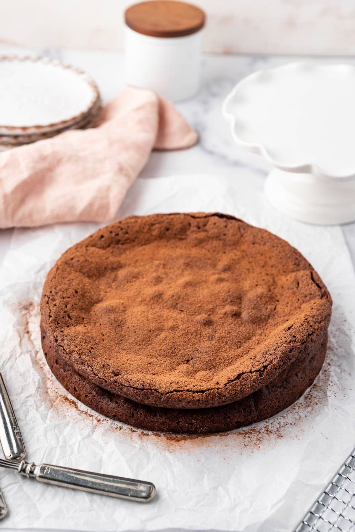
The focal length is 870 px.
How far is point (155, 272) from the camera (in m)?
0.730
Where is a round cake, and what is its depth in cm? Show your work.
Position in the image: (183, 321)
Opposite edges: (43, 317), (328, 323)
Size in pixels = √((328 - 43)² + (323 - 317)²) = 285 px
True size ≈ 22.5 cm
Depth = focal length × true size / size in pixels = 870 × 22.5 / 285 = 68.7 cm
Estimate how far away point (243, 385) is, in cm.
63.2
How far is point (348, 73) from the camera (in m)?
0.855
